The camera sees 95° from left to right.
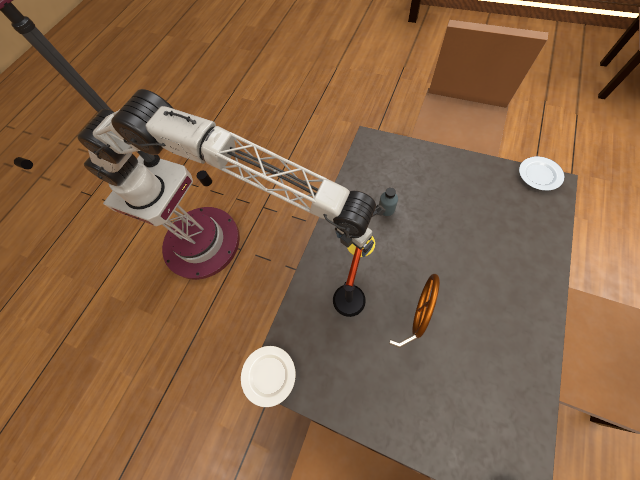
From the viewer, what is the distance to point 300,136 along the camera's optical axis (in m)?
2.479

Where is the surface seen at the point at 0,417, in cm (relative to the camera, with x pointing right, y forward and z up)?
(-196.0, 178.8, -108.9)

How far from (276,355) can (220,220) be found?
135.6 cm

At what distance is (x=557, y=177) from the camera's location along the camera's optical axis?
1.264 m

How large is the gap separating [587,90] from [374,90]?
1729 mm

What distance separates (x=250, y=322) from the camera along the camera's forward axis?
188.4 centimetres

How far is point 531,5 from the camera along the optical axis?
2.730 m

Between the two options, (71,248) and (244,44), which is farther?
(244,44)

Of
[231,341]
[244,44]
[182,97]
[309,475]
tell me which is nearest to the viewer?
[309,475]

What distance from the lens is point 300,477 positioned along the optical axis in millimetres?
1152

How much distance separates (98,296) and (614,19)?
485.4 cm

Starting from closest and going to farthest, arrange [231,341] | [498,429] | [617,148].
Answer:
[498,429], [231,341], [617,148]

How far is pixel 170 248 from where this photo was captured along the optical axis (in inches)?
82.83

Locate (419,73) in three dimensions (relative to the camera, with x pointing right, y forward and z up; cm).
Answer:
(90.5, 265.3, 151.5)

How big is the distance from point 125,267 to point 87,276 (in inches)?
11.17

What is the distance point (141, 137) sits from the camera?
0.760 m

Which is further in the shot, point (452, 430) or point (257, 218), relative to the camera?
point (257, 218)

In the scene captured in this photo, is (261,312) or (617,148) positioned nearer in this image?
(261,312)

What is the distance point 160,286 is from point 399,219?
170.6cm

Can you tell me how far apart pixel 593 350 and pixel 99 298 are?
282.8 cm

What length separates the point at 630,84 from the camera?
2.383 metres

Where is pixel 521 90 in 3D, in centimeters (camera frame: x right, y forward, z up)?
(170.2, 246.2, 126.3)

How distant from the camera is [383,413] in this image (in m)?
0.983
